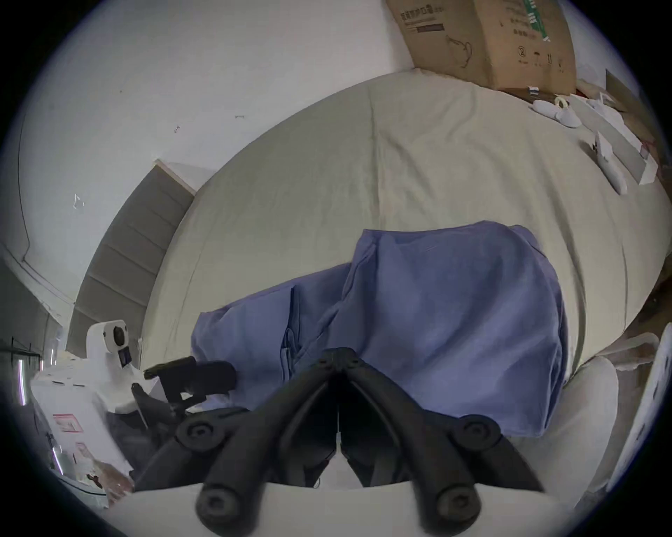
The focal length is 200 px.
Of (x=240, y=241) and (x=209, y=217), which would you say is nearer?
(x=240, y=241)

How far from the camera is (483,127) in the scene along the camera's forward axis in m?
0.23

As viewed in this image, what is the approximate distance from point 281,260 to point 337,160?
0.728 feet

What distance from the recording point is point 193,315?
1.137ft

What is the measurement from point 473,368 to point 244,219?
46.8cm

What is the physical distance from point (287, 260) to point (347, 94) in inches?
31.60

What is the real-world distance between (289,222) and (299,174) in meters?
0.14

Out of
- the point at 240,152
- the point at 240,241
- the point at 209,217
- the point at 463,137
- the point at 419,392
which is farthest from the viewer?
the point at 240,152

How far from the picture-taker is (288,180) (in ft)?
1.30

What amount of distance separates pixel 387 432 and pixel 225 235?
1.590 feet

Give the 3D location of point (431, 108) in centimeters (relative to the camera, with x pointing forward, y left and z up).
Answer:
(31.4, -21.2, 35.9)

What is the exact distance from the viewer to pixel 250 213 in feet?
1.34

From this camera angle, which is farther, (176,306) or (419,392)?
(176,306)

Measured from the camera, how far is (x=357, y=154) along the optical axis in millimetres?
329

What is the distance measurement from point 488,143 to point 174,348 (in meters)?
0.73

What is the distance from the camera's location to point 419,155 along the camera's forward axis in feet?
0.84

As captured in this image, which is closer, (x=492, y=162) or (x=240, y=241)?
(x=492, y=162)

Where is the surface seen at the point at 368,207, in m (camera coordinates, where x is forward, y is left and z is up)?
(0.254, -0.044, 0.082)

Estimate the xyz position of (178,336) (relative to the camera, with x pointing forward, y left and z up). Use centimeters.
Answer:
(34.8, 36.2, -15.5)

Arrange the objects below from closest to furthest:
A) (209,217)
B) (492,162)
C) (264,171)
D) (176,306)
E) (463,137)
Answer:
(492,162), (463,137), (176,306), (264,171), (209,217)

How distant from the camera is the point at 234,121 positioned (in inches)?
30.44

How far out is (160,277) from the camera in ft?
2.07

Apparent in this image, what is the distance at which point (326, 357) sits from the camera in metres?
0.10
